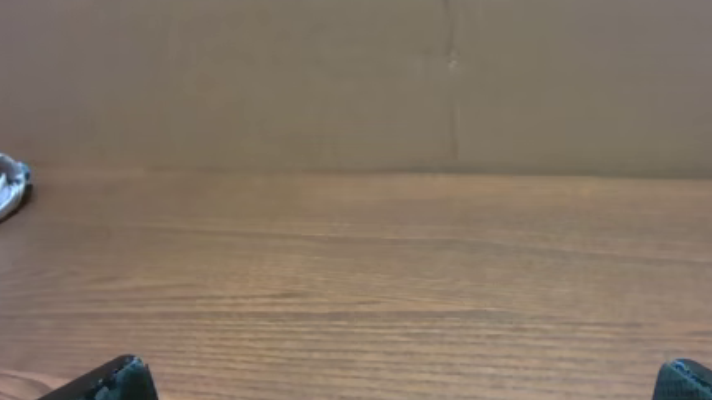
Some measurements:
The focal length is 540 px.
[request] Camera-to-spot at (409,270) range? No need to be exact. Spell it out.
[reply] forty-six centimetres
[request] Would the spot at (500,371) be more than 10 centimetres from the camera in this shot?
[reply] yes
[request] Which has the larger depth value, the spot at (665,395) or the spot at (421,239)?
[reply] the spot at (421,239)
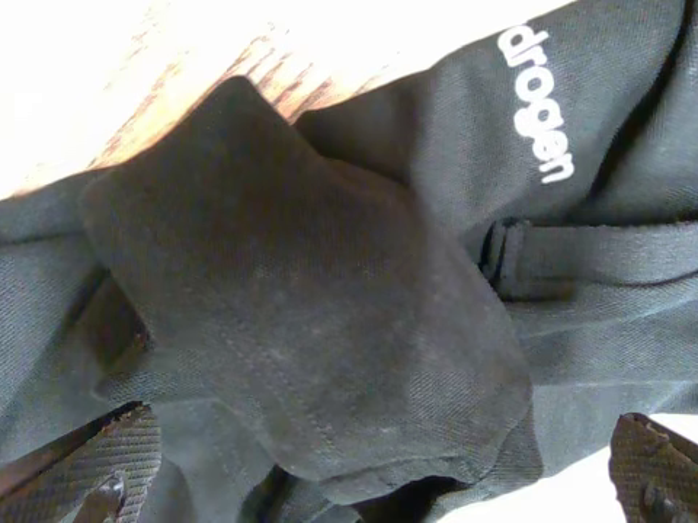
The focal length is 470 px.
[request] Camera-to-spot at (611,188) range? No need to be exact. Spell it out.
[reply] thirteen centimetres
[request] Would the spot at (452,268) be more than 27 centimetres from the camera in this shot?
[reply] no
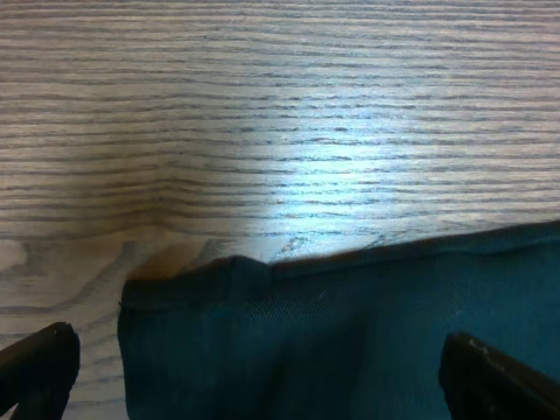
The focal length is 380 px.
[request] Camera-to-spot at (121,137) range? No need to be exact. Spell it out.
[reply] fourteen centimetres
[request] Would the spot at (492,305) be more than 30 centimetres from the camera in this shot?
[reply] no
